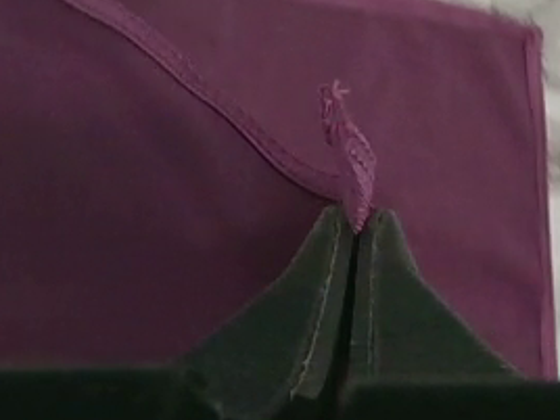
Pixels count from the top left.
Camera distance of the spot at (235, 356), in inches? Leave out the unit.
3.4
Camera distance of the spot at (498, 193), in inches? Leave out the unit.
14.1
Camera distance of the spot at (433, 44), in inches? Leave out the unit.
13.5
Camera distance of the spot at (59, 105), in inches? Leave out the unit.
10.4
